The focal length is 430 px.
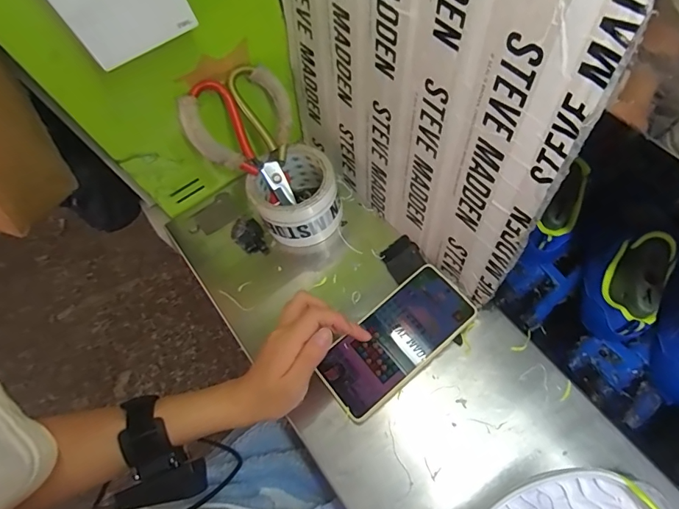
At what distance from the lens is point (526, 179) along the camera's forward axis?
29.2 centimetres

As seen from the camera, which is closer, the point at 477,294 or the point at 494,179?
the point at 494,179

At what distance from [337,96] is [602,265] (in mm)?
337

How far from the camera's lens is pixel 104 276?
1.496 m

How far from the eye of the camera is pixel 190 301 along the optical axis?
138.5 cm

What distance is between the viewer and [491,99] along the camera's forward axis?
28.1 centimetres

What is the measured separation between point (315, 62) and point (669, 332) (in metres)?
0.470

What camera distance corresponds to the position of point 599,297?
426 millimetres

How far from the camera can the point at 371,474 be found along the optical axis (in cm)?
40.3

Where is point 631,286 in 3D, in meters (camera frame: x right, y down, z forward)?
(0.291, 0.032, 0.396)

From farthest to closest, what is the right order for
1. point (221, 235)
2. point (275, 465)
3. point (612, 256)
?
point (221, 235), point (275, 465), point (612, 256)

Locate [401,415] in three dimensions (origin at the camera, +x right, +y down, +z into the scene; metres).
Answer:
(0.063, 0.160, 0.421)

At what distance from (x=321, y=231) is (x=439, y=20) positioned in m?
0.274

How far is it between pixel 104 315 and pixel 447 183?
1332 mm

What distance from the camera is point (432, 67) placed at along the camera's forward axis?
0.319 metres

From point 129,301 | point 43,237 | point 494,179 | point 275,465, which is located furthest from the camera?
point 43,237

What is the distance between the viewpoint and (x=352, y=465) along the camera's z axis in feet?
1.344

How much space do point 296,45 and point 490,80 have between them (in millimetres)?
270

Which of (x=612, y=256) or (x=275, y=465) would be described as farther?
(x=275, y=465)

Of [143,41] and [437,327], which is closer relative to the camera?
[143,41]

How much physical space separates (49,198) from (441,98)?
0.404 meters

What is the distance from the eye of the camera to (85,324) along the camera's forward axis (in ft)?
4.611

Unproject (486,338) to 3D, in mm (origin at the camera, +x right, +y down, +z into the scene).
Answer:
(156, 89, 439)
